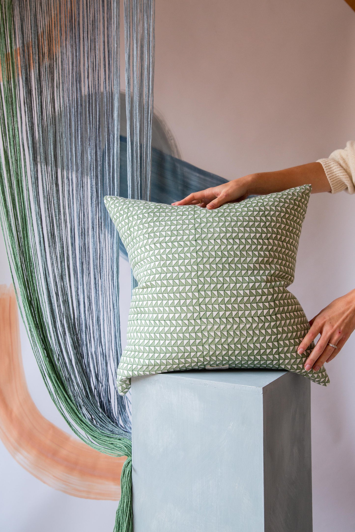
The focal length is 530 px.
What's the camera depth reading for the green and cream cushion near column 213, row 285 in inches? Reply in plain English.
Answer: Approximately 45.2 in.
